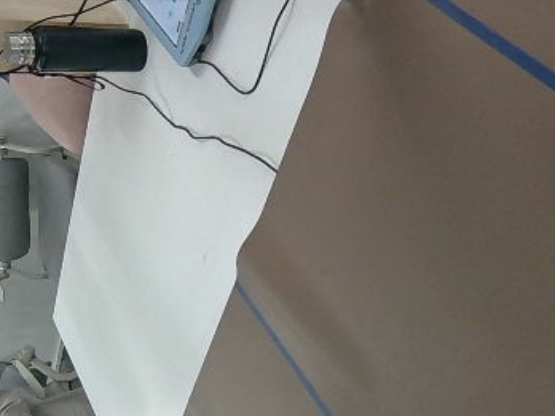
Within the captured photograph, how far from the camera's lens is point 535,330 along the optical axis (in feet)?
1.824

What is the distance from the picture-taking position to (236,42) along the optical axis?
1029mm

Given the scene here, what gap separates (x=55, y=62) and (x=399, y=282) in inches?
29.27

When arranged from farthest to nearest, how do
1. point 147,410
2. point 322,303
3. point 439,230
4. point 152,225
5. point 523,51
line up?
point 147,410 → point 152,225 → point 322,303 → point 439,230 → point 523,51

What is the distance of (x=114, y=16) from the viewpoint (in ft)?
4.225

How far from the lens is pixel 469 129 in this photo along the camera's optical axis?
1.944ft

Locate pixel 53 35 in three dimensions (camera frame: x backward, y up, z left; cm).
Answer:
(-115.8, 27.2, 35.3)

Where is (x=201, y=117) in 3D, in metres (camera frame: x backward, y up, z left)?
(-1.120, 0.137, 0.115)

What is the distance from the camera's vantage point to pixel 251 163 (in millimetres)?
1023

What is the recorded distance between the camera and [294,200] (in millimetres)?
777

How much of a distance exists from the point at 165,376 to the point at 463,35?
35.06 inches

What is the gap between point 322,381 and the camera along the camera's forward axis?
0.761 metres

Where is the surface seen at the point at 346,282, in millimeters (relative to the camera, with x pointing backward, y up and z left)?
(-720, -73, -67)

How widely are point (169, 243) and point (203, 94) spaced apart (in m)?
0.271

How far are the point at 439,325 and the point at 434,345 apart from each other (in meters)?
0.018

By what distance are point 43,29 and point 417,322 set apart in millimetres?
801

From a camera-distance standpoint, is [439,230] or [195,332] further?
[195,332]

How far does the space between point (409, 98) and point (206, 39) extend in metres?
0.523

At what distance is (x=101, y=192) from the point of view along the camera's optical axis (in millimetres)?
1457

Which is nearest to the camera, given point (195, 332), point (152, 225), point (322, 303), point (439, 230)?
point (439, 230)

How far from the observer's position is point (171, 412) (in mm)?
1285

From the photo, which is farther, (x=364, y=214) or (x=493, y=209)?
(x=364, y=214)

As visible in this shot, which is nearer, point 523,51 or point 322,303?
point 523,51
